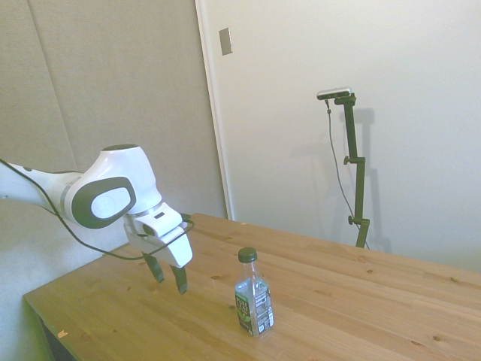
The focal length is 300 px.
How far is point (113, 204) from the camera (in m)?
0.515
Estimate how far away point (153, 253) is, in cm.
64.4
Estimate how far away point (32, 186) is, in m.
0.527
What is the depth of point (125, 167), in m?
0.545
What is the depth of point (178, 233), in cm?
58.3
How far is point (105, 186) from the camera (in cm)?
50.3
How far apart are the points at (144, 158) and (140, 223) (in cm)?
12.8
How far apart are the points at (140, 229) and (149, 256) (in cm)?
13.0
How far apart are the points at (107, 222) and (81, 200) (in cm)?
5.7
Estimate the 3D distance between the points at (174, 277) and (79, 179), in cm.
28.1
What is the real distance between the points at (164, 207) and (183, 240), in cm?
8.0
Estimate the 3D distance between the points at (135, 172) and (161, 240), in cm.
13.9
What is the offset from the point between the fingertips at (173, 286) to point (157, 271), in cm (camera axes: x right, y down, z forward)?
-4.0, -3.4, 1.1
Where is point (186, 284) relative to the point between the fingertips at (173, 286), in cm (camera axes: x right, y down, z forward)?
3.7, -1.9, -3.8
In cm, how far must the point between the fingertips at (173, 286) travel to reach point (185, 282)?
6.1
